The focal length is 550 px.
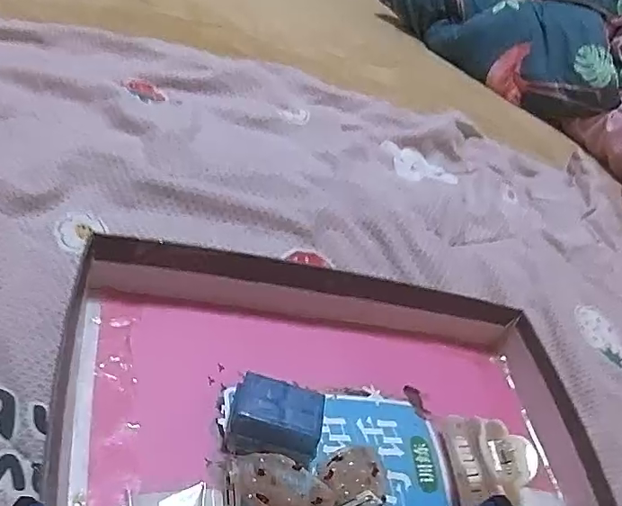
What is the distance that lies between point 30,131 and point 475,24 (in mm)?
1052

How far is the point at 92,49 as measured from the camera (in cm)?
52.8

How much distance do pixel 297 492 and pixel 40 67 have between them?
1.446 ft

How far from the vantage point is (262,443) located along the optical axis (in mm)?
243

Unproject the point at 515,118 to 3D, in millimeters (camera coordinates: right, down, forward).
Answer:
(402, -276, 1024)

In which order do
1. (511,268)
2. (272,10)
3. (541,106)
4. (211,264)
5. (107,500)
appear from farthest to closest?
(541,106), (272,10), (511,268), (211,264), (107,500)

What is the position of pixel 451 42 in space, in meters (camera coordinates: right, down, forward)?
(0.328, -0.496, 1.199)

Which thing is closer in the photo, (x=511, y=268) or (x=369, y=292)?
(x=369, y=292)

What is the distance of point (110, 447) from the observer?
226 millimetres

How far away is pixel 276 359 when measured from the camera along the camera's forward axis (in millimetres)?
308

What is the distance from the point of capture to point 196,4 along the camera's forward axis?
86.3 cm

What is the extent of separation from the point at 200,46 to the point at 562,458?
626mm

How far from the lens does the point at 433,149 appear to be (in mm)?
618

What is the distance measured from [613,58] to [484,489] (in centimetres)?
115.3

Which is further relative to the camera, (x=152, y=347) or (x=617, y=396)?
(x=617, y=396)

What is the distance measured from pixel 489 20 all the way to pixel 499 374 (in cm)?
101.6

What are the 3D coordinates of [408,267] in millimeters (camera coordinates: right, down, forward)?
(74, 10, 420)

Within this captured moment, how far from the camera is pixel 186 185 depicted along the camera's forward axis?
38.1 cm

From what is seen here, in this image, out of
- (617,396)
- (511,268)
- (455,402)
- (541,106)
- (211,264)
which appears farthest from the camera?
(541,106)

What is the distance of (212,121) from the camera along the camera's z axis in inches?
18.75

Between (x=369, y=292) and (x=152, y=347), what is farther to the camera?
(x=369, y=292)

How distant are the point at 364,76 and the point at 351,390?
0.624m

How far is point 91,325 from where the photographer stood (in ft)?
0.904
